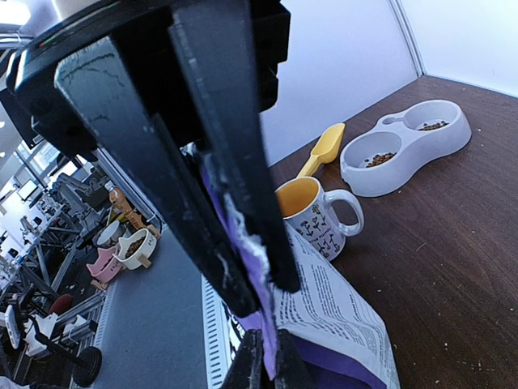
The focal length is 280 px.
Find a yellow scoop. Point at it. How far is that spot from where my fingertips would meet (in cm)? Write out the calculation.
Where the fingertips would meet: pixel (267, 339), depth ≈ 9.2 cm
Yellow scoop: pixel (324, 153), depth ≈ 60.5 cm
Forward = object depth − fingertip depth = 60.5 − 9.2 = 51.3 cm
Right of the fingertips ≈ 13.8 cm
Down from the fingertips ≈ -14.2 cm
Straight-line distance = √(forward² + right² + down²) = √(51.3² + 13.8² + (-14.2)²) = 55.0 cm
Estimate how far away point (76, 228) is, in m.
3.549
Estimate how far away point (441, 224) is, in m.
0.349
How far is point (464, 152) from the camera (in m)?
0.421
